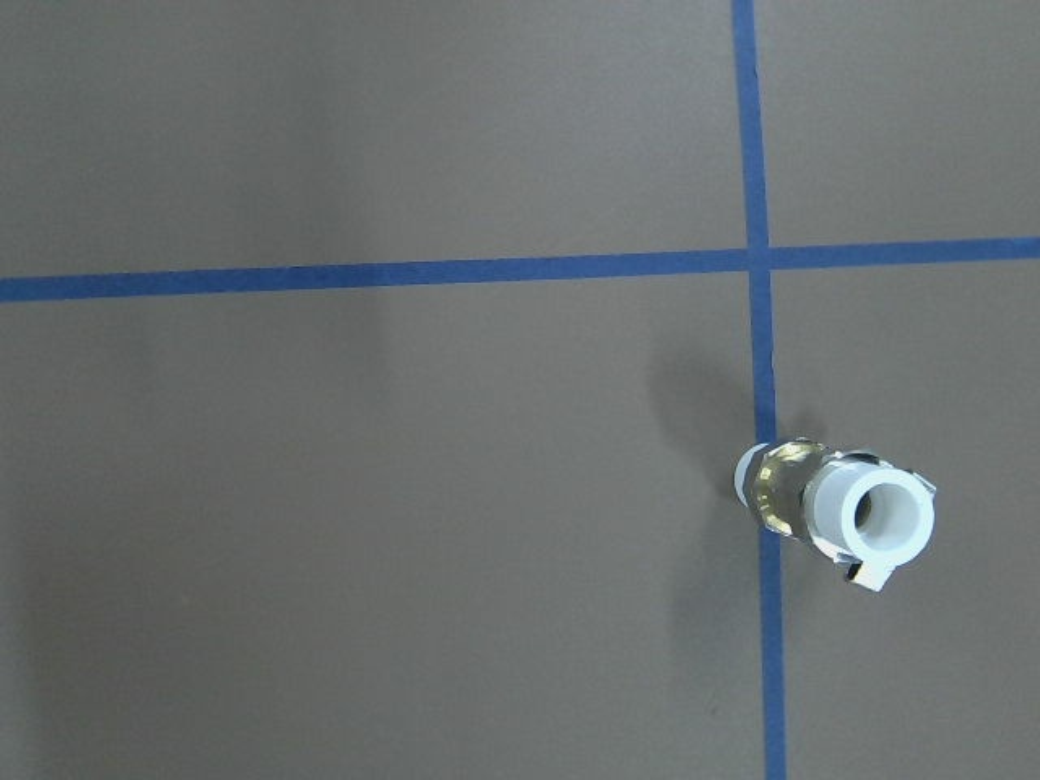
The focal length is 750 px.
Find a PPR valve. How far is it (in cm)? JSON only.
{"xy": [865, 511], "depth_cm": 27.6}
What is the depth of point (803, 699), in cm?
35.1
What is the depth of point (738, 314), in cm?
34.3
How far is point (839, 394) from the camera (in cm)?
34.7
